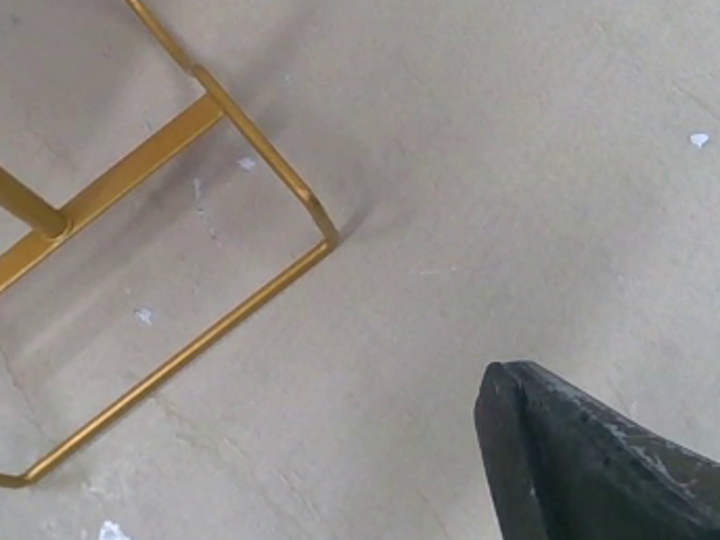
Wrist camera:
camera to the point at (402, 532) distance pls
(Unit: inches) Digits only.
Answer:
12.1
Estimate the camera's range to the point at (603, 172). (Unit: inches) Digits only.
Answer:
12.8
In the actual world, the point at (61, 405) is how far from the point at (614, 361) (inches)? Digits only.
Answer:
7.9
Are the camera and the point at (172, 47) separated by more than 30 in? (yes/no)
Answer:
No.
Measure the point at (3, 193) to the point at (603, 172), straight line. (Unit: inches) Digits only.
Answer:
8.0
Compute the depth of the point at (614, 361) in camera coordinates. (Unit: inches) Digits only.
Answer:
12.2
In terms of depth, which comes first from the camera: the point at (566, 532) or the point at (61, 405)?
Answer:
point at (566, 532)
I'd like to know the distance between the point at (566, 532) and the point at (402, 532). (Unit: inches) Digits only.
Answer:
7.4
